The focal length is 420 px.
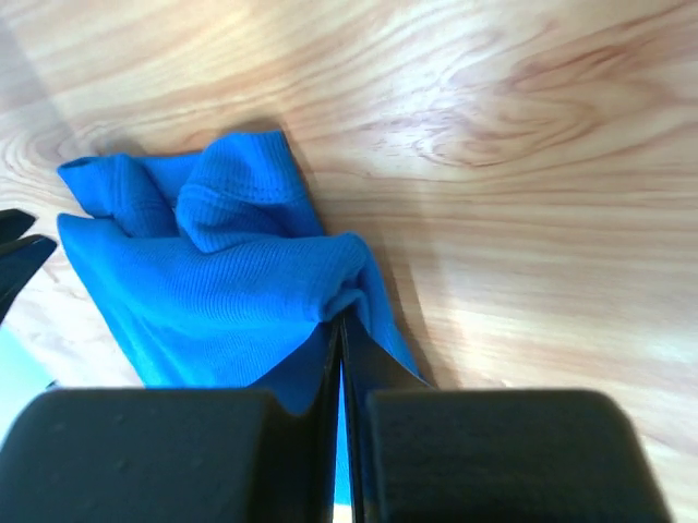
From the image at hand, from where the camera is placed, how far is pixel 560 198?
0.357 feet

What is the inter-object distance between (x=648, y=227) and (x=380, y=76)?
78mm

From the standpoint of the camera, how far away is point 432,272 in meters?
0.145

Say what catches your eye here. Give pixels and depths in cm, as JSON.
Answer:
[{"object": "blue cloth", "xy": [219, 274], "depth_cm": 14.1}]

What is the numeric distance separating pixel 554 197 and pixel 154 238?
141mm

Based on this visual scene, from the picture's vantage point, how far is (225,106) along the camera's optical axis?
0.484 ft

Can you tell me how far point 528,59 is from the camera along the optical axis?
0.094 m

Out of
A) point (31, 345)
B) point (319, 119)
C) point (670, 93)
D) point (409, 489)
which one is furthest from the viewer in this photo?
point (31, 345)

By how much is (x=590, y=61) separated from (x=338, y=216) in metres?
0.087

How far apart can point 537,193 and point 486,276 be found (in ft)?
0.109

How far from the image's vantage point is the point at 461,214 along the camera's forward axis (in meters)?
0.126

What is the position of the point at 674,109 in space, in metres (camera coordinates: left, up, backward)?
(-0.068, 0.031, -0.086)

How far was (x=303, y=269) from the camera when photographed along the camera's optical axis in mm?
129

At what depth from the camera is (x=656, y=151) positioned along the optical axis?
0.092 metres

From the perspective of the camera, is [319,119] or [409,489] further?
[319,119]

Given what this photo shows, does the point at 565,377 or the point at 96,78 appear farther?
the point at 96,78

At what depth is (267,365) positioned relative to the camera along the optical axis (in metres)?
0.174

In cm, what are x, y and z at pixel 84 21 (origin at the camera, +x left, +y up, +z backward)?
(9.8, 9.0, -15.8)
